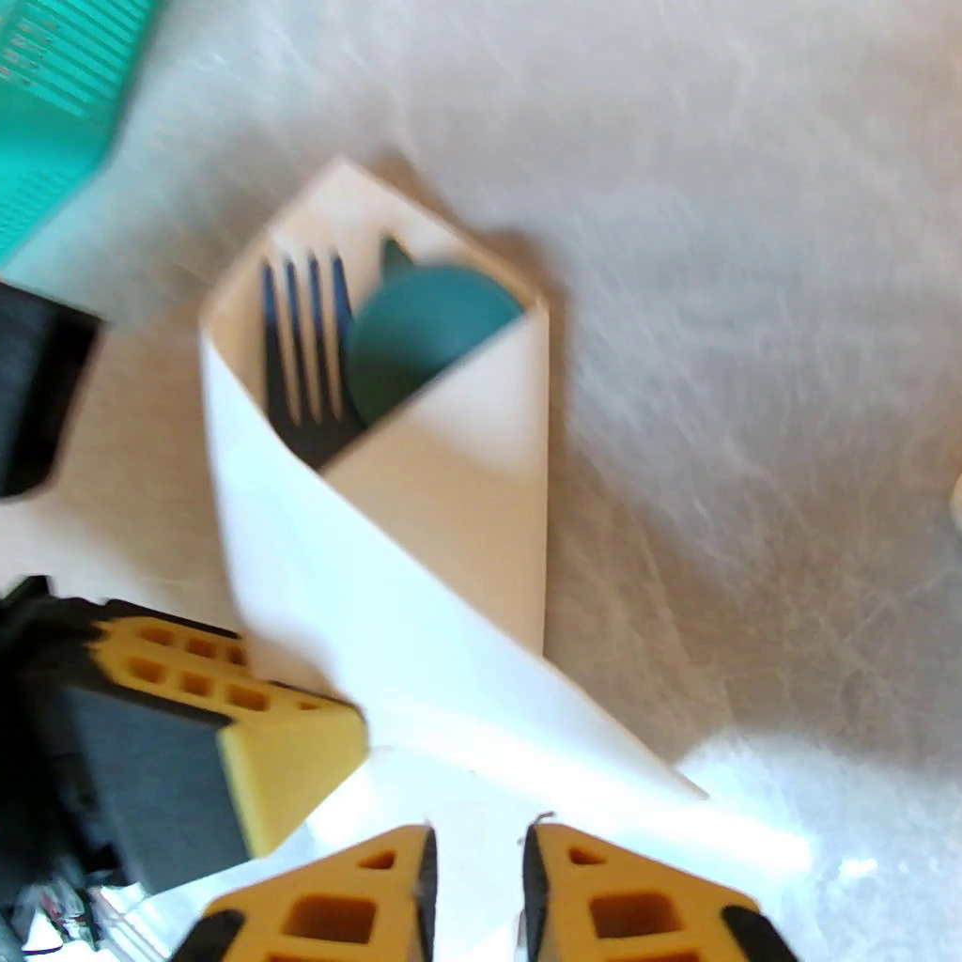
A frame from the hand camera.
Input: Judging by the camera view, is the fork near <310, 412> farther away than 20cm from the gripper's fingertips, straight-line? (Y/N)
Output: N
Input: Please determine whether the teal basket near <22, 121> is within 20cm of the gripper's fingertips in straight-line distance. (Y/N)
Output: N
